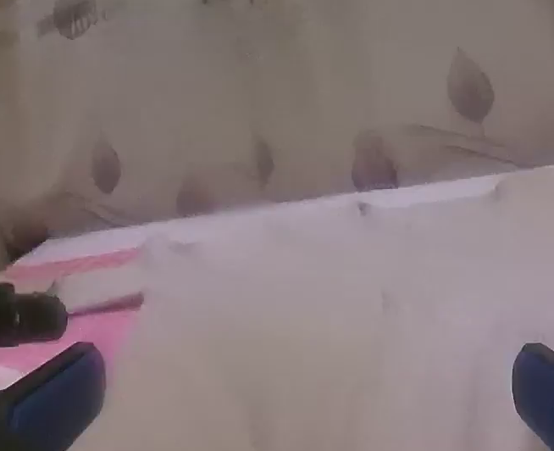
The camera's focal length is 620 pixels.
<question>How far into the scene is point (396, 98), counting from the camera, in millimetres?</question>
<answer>749 millimetres</answer>
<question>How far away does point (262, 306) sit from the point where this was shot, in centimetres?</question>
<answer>51.6 centimetres</answer>
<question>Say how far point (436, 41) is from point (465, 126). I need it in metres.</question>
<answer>0.109 metres</answer>
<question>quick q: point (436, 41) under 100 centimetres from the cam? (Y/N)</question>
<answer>Y</answer>
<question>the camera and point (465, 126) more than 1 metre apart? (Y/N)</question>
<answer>N</answer>
